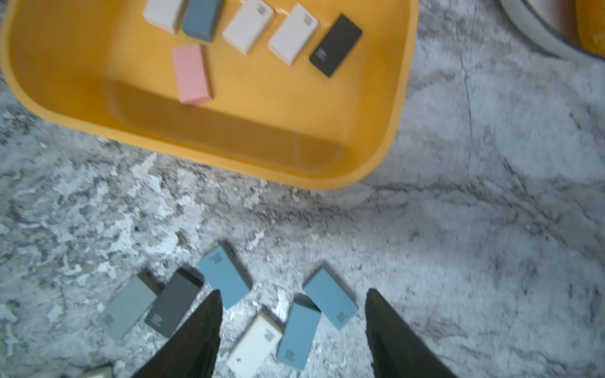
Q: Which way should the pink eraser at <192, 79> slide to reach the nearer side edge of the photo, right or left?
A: Left.
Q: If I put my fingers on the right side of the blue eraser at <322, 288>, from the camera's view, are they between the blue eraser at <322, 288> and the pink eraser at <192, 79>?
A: No.
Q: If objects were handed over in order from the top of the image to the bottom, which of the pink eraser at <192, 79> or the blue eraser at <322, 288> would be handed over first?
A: The pink eraser.
